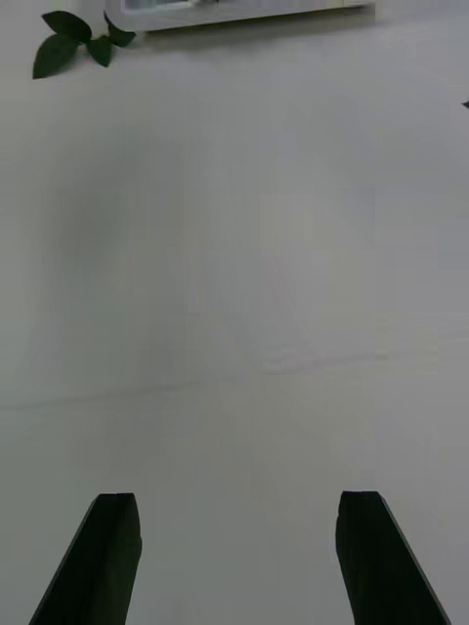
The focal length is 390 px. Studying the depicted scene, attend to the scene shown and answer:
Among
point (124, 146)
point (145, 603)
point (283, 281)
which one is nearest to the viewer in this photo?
point (145, 603)

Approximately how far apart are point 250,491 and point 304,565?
0.05 metres

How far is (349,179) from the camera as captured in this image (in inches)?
14.71

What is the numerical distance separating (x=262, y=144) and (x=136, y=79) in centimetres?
19.4

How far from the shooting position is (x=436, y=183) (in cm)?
36.4

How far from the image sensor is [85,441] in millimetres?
282

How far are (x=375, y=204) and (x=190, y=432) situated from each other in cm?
26.3

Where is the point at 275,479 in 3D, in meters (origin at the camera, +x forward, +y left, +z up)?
(0.262, -0.031, -0.114)

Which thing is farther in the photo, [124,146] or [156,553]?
[124,146]

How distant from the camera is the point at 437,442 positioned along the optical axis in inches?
10.43

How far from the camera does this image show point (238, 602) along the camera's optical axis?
9.19 inches

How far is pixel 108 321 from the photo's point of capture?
1.062ft

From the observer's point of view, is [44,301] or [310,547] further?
[44,301]

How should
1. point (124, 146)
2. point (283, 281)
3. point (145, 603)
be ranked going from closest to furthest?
point (145, 603) < point (283, 281) < point (124, 146)

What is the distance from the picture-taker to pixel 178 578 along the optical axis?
24.1 cm

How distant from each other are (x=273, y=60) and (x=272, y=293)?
32.5 cm

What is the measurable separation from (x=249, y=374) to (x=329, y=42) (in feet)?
1.43

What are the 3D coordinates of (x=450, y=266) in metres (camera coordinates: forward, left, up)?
(0.325, -0.189, 0.041)

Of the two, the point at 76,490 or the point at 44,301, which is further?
the point at 44,301

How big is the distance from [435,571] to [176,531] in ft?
0.54

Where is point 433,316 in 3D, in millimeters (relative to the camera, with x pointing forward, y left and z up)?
(306, -163, -2)

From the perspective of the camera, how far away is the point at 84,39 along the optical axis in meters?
0.50

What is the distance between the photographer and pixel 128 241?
35.9cm
